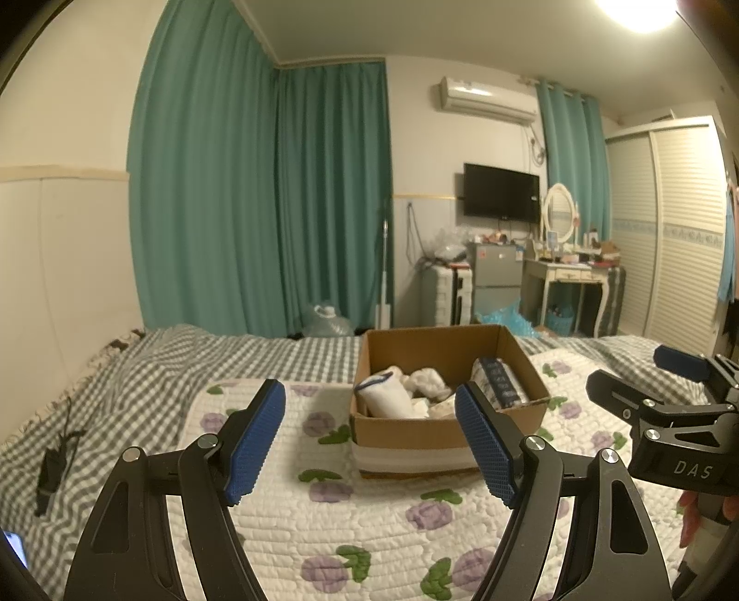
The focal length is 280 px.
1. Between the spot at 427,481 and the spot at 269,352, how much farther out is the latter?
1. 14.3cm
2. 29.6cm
2
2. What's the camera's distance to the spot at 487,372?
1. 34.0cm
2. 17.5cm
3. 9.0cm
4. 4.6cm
1
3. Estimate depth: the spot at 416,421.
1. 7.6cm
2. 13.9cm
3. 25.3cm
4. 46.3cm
3
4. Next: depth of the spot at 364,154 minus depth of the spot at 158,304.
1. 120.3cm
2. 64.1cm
1
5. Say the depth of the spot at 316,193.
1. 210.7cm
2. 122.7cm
1
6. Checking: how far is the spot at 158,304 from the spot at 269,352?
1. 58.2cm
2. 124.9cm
1
